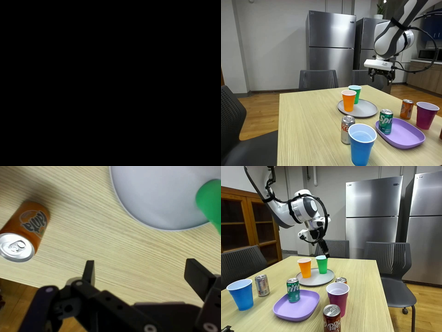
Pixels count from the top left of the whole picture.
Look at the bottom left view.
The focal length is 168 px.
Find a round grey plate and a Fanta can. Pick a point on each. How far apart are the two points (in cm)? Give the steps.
Round grey plate: pixel (162, 203), depth ≈ 31.4 cm
Fanta can: pixel (33, 221), depth ≈ 26.0 cm
Offset across the image ≈ 22.0 cm
Depth offset = 31.4 − 26.0 = 5.4 cm
Distance = √(offset across the image² + depth offset²) = √(22.0² + 5.4²) = 22.7 cm
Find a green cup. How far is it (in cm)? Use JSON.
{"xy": [219, 206], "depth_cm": 23.9}
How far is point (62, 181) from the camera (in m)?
0.286
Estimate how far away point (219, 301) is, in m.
0.085
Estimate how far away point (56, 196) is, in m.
0.301
